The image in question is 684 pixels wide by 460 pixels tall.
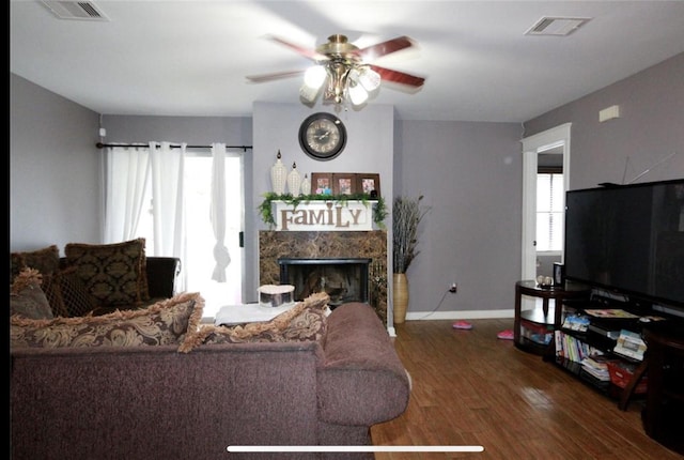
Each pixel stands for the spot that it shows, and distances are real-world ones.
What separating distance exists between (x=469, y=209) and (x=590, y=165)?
1.36 meters

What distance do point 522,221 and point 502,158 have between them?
0.80m

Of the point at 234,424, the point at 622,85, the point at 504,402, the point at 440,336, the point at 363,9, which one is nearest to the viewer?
the point at 234,424

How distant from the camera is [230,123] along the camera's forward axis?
14.6ft

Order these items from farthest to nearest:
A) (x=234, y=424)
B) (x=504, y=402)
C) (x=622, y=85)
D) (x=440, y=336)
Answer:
(x=440, y=336), (x=622, y=85), (x=504, y=402), (x=234, y=424)

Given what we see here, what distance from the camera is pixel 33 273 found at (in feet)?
5.43

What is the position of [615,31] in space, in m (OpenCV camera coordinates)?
(1.65, -1.20, 2.33)

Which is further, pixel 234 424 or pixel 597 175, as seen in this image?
pixel 597 175

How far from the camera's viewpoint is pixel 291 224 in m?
3.87

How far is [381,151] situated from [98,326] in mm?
3177

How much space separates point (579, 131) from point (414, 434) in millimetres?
3195

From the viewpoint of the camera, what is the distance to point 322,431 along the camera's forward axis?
1313 mm

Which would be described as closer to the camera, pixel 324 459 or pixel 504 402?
pixel 324 459

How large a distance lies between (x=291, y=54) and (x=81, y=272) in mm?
2450

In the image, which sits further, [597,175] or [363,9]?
[597,175]

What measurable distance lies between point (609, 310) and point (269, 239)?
9.65 feet

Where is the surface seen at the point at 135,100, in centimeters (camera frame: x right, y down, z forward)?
(-202, -127, 376)

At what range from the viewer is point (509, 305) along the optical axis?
4.69 m

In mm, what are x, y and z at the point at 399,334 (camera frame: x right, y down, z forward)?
(598, 1090, 4031)

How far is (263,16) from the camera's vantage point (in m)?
2.15

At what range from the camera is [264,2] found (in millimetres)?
2014

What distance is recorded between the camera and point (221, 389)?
1273 millimetres

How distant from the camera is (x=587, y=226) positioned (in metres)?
3.15
